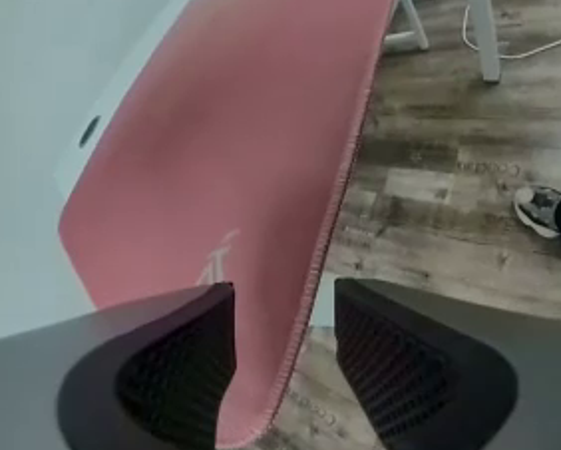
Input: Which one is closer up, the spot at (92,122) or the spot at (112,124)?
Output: the spot at (112,124)
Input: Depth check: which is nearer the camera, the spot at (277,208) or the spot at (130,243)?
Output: The spot at (277,208), by the look of it.
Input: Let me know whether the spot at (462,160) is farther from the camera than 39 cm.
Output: Yep.
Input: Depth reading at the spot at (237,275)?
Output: 13.9 cm, roughly.
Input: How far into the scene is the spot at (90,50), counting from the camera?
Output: 58.0 cm or so.
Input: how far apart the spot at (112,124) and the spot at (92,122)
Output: Around 16.2 cm.
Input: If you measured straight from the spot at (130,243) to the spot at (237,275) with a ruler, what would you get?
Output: approx 9.2 cm
